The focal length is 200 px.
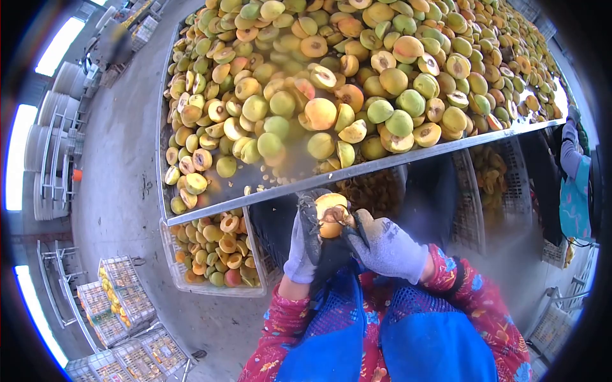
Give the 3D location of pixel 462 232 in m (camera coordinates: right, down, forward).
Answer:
(0.661, 0.163, 0.615)

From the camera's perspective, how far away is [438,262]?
0.237 meters

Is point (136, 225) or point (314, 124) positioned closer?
point (314, 124)

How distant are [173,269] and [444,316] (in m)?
1.000

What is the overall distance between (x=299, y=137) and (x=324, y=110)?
0.388 ft

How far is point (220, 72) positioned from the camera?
1.382 feet

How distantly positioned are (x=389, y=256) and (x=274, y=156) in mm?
317

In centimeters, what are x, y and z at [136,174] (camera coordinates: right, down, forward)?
(-138.8, -16.0, 115.6)

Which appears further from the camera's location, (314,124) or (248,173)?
(248,173)

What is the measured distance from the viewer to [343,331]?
211 millimetres

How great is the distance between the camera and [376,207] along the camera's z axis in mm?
625

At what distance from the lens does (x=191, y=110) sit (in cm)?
44.1

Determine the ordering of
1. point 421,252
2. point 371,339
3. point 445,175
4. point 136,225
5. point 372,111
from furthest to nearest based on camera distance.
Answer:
point 136,225 > point 445,175 > point 372,111 > point 421,252 > point 371,339

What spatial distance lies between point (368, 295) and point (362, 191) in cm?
40.7

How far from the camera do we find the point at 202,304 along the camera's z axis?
3.198 feet

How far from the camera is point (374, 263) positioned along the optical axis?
0.244m

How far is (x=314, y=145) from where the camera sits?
1.339ft

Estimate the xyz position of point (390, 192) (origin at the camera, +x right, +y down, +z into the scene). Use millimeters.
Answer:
(295, -4, 631)

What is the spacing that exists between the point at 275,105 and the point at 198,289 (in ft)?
2.592

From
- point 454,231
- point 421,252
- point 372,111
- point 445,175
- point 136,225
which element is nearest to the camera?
point 421,252

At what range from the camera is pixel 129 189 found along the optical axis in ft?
3.828

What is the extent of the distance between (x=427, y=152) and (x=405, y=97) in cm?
12.4

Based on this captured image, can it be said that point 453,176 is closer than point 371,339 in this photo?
No
